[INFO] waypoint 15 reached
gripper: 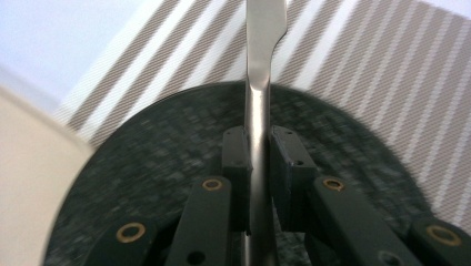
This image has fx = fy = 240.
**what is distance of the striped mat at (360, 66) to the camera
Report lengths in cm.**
17

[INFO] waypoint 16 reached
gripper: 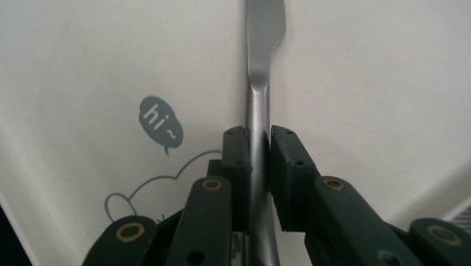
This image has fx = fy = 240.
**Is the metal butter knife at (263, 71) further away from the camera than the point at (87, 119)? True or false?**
False.

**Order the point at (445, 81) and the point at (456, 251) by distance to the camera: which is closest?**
point at (456, 251)

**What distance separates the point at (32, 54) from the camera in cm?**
14

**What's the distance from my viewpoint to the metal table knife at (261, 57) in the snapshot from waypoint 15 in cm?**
11

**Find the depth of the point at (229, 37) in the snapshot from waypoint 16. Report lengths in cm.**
13

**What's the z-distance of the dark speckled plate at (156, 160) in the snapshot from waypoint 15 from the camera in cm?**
14

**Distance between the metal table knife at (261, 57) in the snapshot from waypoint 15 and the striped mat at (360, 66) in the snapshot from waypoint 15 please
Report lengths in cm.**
10

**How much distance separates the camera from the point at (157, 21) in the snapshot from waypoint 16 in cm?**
13

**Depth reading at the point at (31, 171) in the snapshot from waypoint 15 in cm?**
16

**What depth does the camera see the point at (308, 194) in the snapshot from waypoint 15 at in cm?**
7

